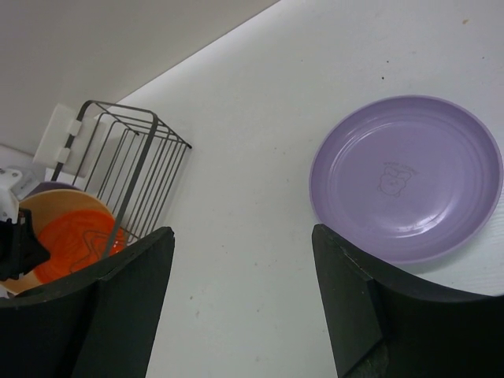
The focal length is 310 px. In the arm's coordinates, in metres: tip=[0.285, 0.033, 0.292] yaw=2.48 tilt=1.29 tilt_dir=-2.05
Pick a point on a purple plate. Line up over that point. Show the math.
Purple plate: at (406, 176)
Where the gripper would land: (371, 277)
Error right in the picture ≈ 0.058 m
Error up in the picture ≈ 0.107 m
Picture right, in the arm's axes = (cos(yaw), sin(yaw)) = (cos(2.48), sin(2.48)) = (-0.789, 0.614)
Picture up, in the arm's axes = (-sin(yaw), cos(yaw)) = (-0.614, -0.789)
Move = error right × picture right + error up × picture up = 0.058 × (-0.789, 0.614) + 0.107 × (-0.614, -0.789) = (-0.111, -0.049) m
New position = tip + move = (0.285, 0.033) + (-0.111, -0.049) = (0.174, -0.016) m
Length of the move = √((-0.111)² + (-0.049)²) = 0.121 m
Lined up already (within 0.02 m)? 0.121 ≥ 0.02, so no
